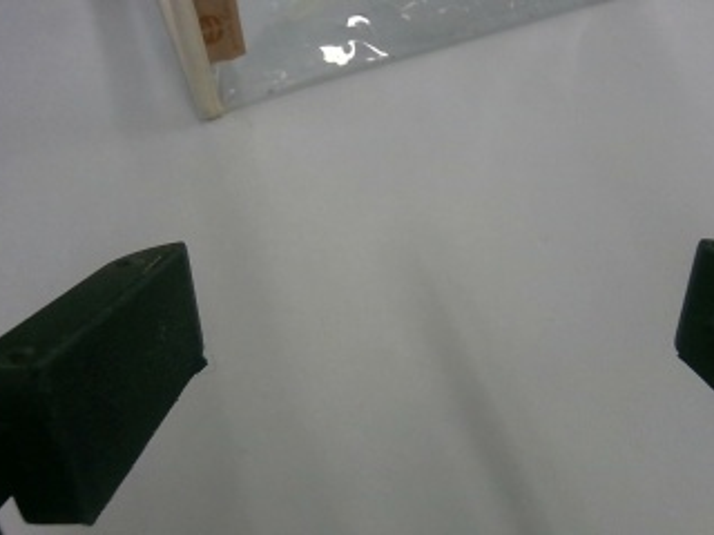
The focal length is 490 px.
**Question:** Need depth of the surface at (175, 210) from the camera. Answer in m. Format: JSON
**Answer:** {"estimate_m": 0.223}

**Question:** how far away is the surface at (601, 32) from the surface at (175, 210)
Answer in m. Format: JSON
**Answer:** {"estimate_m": 0.231}

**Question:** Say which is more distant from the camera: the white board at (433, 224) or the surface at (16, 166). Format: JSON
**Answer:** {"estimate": "surface at (16, 166)"}

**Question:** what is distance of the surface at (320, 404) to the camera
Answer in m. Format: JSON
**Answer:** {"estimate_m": 0.184}

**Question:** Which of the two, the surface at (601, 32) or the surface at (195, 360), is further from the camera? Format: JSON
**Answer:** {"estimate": "surface at (601, 32)"}

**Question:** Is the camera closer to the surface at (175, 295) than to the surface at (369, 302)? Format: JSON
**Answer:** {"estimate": true}

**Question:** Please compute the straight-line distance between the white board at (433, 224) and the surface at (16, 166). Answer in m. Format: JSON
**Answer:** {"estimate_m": 0.196}

